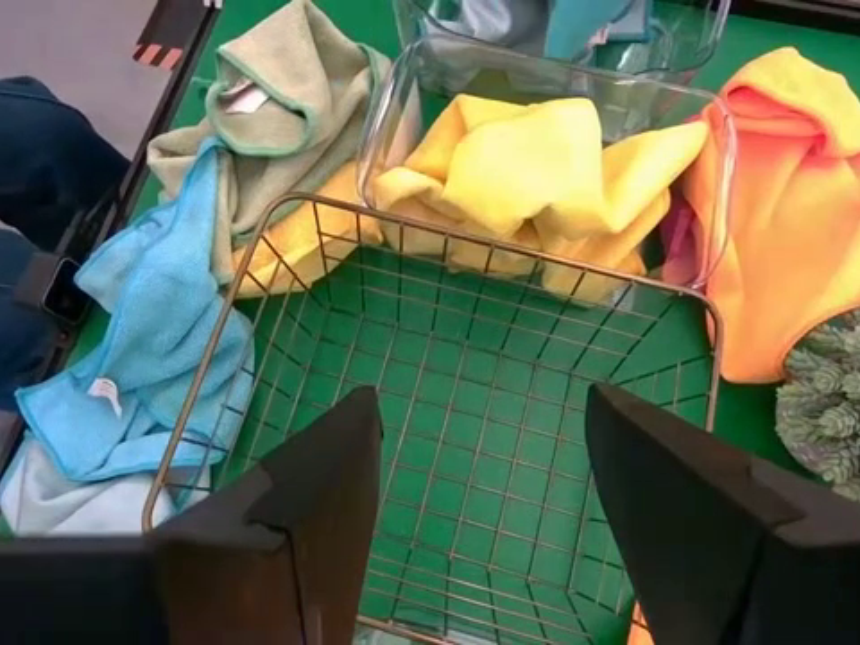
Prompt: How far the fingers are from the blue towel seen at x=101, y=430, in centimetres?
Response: It measures 39.9 cm.

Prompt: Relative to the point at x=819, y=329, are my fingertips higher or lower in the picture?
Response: The fingertips are lower in the picture.

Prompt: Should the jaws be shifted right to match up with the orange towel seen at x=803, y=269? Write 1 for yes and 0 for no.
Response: 1

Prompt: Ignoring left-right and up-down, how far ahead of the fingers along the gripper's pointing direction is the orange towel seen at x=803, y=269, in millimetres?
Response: Around 312 mm to go.

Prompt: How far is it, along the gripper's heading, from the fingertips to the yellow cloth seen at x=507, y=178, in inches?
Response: That'd be 11.2 in.

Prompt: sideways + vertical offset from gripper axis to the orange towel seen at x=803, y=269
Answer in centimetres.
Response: It's 26.6 cm right and 5.6 cm down.

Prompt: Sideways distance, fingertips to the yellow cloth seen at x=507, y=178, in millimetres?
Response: That's 42 mm right.

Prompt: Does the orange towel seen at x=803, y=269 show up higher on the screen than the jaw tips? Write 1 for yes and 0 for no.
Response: 1.

